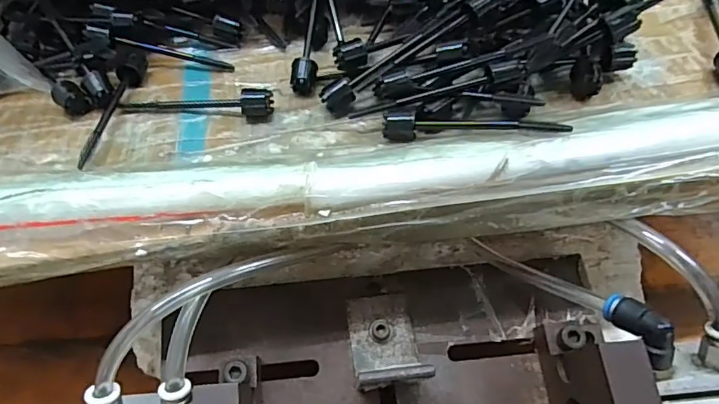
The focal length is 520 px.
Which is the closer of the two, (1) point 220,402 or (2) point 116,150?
(1) point 220,402

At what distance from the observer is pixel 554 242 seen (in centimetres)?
33.6

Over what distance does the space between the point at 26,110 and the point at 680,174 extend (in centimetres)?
34.4

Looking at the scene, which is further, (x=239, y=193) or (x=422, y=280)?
(x=422, y=280)

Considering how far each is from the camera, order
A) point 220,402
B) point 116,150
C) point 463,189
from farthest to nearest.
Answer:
point 116,150 > point 463,189 > point 220,402

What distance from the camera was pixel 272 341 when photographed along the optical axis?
0.997ft

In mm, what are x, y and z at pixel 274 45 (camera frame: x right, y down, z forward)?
(-54, -98, 327)

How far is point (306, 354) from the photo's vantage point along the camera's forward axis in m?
0.290

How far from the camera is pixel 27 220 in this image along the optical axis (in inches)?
8.93

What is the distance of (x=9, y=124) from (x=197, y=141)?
0.363ft

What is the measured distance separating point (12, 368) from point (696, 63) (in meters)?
0.468

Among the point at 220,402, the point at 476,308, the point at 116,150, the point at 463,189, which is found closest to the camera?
the point at 220,402

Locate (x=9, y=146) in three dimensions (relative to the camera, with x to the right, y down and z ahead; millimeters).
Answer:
(-190, -30, 272)

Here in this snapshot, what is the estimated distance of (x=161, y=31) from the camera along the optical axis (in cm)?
32.5

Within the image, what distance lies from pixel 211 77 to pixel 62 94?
0.269ft

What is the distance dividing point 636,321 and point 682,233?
20.5 cm

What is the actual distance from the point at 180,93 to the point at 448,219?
0.563 ft

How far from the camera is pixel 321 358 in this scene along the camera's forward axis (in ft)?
0.946

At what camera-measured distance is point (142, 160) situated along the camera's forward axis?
0.266 m

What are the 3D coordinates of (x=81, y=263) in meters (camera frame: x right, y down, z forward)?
(-0.128, 0.028, 0.231)

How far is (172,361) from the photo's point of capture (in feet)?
0.728

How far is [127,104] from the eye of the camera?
29.4 centimetres

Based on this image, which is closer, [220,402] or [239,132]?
[220,402]
